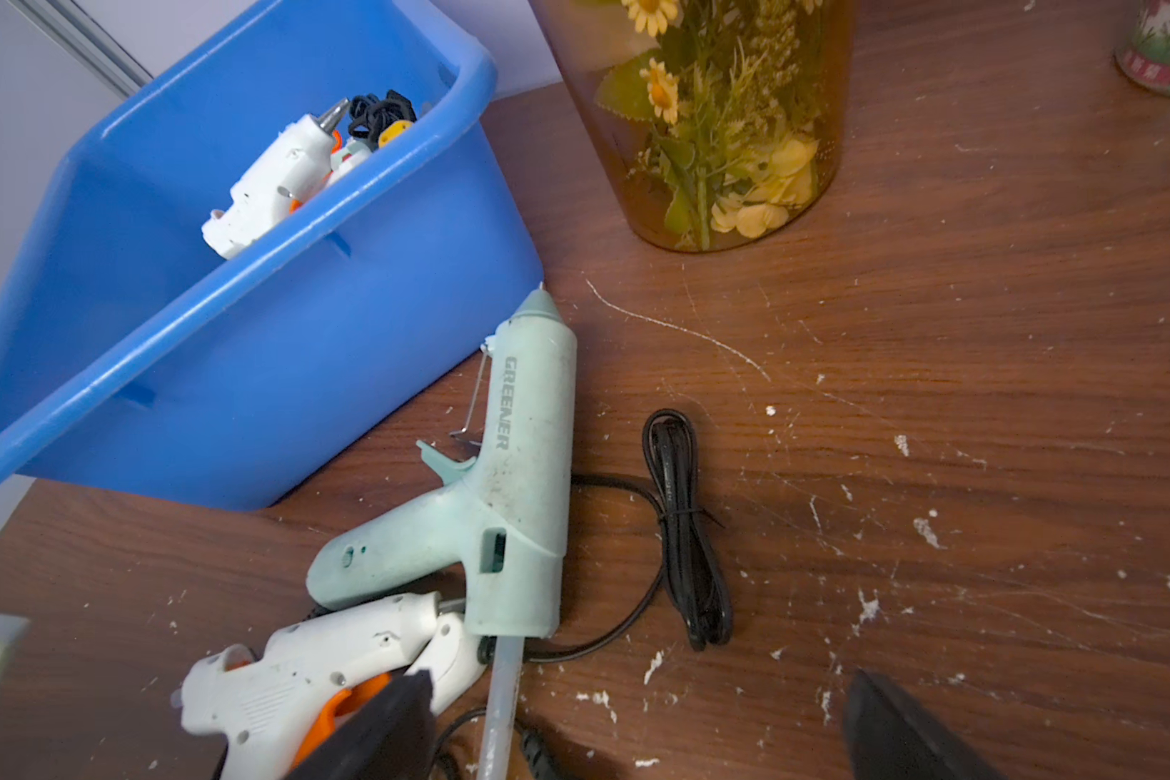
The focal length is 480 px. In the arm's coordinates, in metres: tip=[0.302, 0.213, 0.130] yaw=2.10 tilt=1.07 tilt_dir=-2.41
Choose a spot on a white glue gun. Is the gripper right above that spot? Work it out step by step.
White glue gun: at (285, 176)
Spot straight below the gripper: (735, 736)
Error right in the image: about -0.237 m
Error up in the image: about 0.289 m
Image right, in the arm's axes = (cos(yaw), sin(yaw)) = (cos(2.10), sin(2.10)) = (-0.505, 0.863)
Image up, in the arm's axes = (-sin(yaw), cos(yaw)) = (-0.863, -0.505)
Move = error right * image right + error up * image up = -0.237 * (-0.505, 0.863) + 0.289 * (-0.863, -0.505) = (-0.130, -0.350) m
Goal = tip + move = (0.302, 0.213) + (-0.130, -0.350) = (0.172, -0.137) m
Distance to move = sqrt((-0.130)^2 + (-0.350)^2) = 0.373 m
Lined up (within 0.02 m)? 0.373 >= 0.02, so no
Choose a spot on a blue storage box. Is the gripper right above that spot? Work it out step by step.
Blue storage box: at (166, 372)
Spot straight below the gripper: (735, 736)
Error right in the image: about -0.227 m
Error up in the image: about 0.131 m
Image right, in the arm's axes = (cos(yaw), sin(yaw)) = (cos(2.10), sin(2.10)) = (-0.505, 0.863)
Image up, in the arm's axes = (-sin(yaw), cos(yaw)) = (-0.863, -0.505)
Move = error right * image right + error up * image up = -0.227 * (-0.505, 0.863) + 0.131 * (-0.863, -0.505) = (0.002, -0.262) m
Goal = tip + move = (0.302, 0.213) + (0.002, -0.262) = (0.304, -0.049) m
Distance to move = sqrt(0.002^2 + (-0.262)^2) = 0.262 m
Lined up (within 0.02 m)? 0.262 >= 0.02, so no
